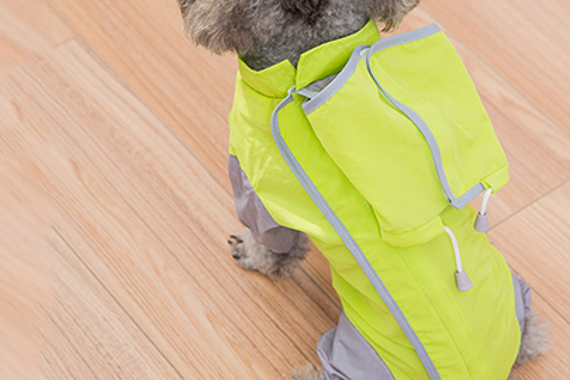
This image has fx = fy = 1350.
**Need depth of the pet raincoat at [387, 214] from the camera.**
0.888 meters

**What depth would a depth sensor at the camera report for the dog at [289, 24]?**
0.863 meters

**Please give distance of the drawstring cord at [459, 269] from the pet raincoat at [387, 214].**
0.070 meters

